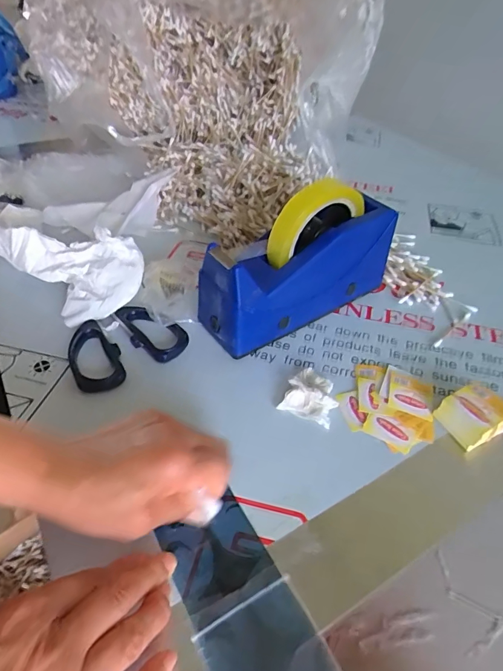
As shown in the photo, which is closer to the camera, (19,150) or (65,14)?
(65,14)

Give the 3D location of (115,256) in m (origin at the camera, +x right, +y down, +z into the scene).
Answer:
(-0.141, -0.082, 0.439)

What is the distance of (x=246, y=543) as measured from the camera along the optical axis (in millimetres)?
288

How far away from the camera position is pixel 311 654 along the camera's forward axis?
0.801ft

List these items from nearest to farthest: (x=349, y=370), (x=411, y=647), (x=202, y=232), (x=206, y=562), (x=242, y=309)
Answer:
(x=206, y=562)
(x=242, y=309)
(x=349, y=370)
(x=202, y=232)
(x=411, y=647)

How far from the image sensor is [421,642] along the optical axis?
2.073ft

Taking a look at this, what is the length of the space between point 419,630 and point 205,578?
0.547 m

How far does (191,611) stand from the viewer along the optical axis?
0.257 metres

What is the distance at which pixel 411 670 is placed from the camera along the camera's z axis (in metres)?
0.614

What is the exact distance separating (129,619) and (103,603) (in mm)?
17

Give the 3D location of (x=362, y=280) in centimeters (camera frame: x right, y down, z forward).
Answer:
(11.8, -5.8, 45.4)

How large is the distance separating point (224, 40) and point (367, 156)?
0.355 metres

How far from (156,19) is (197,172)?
293 millimetres

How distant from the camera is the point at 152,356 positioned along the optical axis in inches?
15.93

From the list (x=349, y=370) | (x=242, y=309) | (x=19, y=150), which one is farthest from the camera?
(x=19, y=150)

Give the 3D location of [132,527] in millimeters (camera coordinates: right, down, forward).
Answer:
(-70, 114, 252)

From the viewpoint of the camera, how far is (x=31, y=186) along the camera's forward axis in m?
0.610

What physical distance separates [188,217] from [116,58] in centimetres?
33.0

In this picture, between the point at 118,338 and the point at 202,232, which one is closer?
the point at 118,338

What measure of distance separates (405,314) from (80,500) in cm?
36.4

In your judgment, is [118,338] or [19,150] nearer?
[118,338]

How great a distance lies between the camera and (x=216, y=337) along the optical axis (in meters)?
0.411

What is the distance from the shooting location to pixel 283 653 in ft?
0.794
